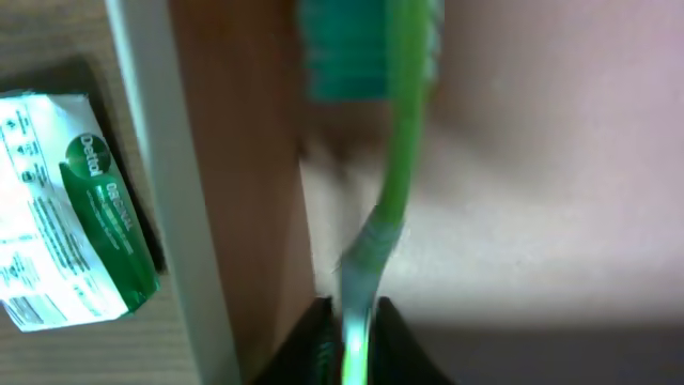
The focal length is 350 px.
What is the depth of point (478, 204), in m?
0.138
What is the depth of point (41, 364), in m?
0.174
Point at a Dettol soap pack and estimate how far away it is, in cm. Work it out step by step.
Pixel: (74, 209)
Opposite edges: (79, 94), (79, 324)
Span in the image = 324 - 94 = 230 px
Real span ≈ 8.6 cm
Distance from the camera = focal length · real span / span in the image = 350 · 8.6 / 230 = 13.1 cm
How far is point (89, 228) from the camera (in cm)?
12.7
